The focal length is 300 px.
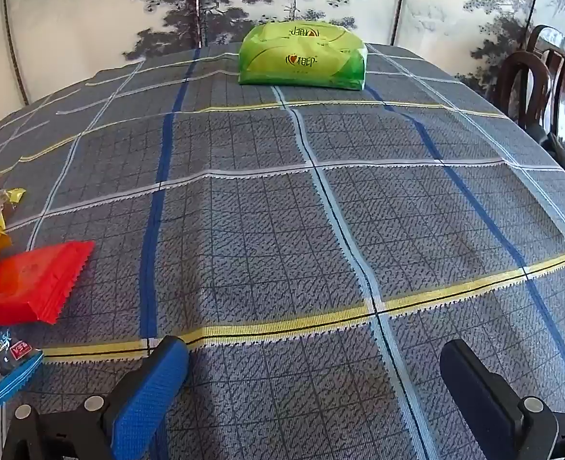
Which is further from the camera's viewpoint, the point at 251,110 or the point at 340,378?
the point at 251,110

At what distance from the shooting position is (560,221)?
16.6 cm

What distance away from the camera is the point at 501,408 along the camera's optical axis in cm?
5.0

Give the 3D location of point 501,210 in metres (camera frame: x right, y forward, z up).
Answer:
(0.156, 0.171, 0.017)

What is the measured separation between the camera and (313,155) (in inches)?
8.12

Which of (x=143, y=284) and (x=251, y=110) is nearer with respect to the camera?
(x=143, y=284)

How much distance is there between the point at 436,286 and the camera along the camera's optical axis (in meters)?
0.13

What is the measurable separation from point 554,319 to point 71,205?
328 millimetres

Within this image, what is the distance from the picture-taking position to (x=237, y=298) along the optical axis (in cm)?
13.0

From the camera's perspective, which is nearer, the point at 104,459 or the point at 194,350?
the point at 104,459

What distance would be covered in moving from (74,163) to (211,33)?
497 mm

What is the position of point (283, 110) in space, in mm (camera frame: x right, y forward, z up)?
(-1, 254, 108)

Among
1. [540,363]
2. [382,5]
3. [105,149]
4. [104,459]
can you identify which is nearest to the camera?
[104,459]

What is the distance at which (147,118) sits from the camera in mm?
259

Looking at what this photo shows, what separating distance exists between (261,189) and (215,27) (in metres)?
0.57

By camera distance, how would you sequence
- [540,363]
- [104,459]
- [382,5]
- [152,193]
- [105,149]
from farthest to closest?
[382,5], [105,149], [152,193], [540,363], [104,459]

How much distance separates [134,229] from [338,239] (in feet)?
0.39

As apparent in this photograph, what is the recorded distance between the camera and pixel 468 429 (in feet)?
0.28

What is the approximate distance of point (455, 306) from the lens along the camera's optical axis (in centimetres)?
12.4

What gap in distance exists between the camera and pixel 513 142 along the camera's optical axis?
250 millimetres

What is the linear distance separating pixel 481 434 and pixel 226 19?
0.73 m

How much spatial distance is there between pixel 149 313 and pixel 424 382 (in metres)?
0.13

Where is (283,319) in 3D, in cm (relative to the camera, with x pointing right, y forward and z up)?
(0.0, 12.4, -3.8)
